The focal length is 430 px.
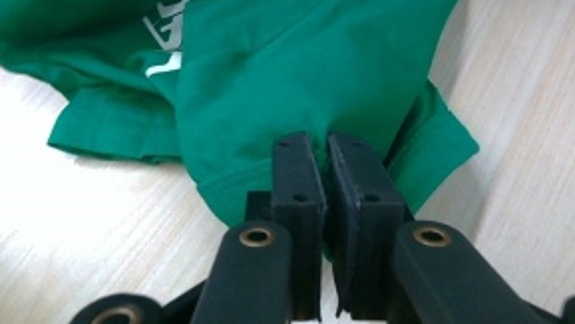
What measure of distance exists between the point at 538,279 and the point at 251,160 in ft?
0.336

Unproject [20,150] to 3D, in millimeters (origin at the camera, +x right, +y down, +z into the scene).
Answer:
(-155, -7, 247)

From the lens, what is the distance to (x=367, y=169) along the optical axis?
0.093 m

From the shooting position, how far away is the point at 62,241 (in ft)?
0.655

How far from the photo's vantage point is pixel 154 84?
216 mm

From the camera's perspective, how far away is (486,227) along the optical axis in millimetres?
147

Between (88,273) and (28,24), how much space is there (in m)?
0.130

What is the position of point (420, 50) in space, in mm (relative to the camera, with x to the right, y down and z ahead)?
(58, -48, 185)

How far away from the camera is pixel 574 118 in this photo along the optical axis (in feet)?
0.515

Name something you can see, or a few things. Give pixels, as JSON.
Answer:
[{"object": "green shirt", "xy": [309, 60]}]

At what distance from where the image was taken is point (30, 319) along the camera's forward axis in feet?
0.598

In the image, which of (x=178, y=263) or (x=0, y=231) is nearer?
(x=178, y=263)

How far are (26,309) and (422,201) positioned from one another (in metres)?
0.169

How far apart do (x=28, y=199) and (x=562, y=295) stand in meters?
0.235

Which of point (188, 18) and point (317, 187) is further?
point (188, 18)

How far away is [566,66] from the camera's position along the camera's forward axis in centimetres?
16.9

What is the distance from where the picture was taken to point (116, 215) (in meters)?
0.199

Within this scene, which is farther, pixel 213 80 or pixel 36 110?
pixel 36 110
